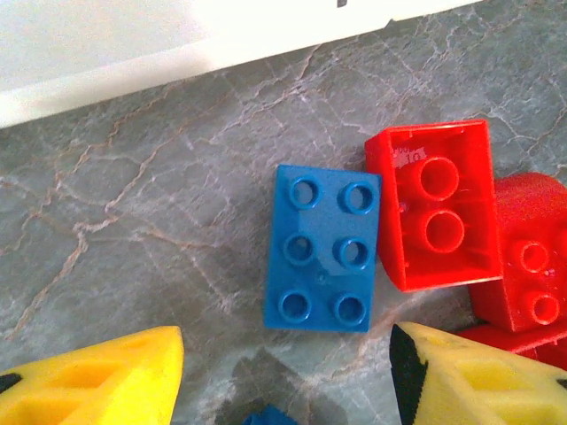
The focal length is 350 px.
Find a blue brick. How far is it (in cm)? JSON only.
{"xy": [323, 251], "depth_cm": 10.0}
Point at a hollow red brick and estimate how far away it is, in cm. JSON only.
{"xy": [433, 204], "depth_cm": 10.4}
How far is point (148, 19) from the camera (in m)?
0.078
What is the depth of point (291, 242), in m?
0.100
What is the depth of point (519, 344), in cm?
10.4
